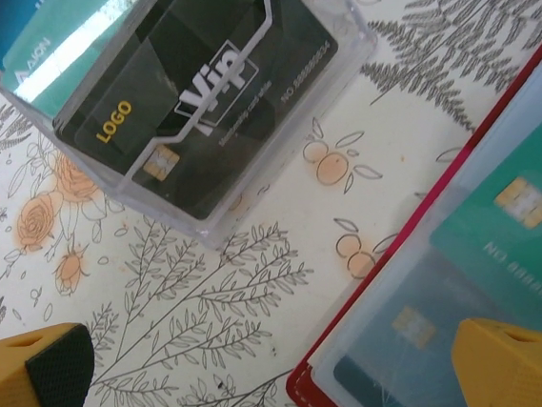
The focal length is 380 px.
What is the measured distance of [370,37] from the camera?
0.144m

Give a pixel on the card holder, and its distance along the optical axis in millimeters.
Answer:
[311, 398], 127 millimeters

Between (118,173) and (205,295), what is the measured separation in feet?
0.191

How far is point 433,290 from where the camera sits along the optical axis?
0.114m

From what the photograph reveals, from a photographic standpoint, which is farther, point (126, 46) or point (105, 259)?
point (105, 259)

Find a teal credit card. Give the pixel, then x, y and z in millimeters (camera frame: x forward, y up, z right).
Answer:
(525, 229), at (99, -7, 67)

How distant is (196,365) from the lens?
0.477 feet

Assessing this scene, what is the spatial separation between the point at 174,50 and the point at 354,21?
0.223 ft

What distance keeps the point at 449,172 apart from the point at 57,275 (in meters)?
0.179

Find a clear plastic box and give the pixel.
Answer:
[201, 95]

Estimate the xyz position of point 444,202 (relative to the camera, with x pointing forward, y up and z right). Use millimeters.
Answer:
(117, 0, 54)

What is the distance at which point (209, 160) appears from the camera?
0.452 feet

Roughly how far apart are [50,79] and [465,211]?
14.2 cm

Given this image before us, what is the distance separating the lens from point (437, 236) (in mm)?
113

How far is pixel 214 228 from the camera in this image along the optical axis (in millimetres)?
148

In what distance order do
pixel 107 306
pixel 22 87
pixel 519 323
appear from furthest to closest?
pixel 107 306
pixel 22 87
pixel 519 323

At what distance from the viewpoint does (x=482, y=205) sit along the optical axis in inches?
4.11

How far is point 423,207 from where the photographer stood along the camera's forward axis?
12.7cm

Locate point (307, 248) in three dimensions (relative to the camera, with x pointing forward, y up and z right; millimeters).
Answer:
(139, -17, 13)

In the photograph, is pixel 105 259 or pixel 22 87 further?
pixel 105 259
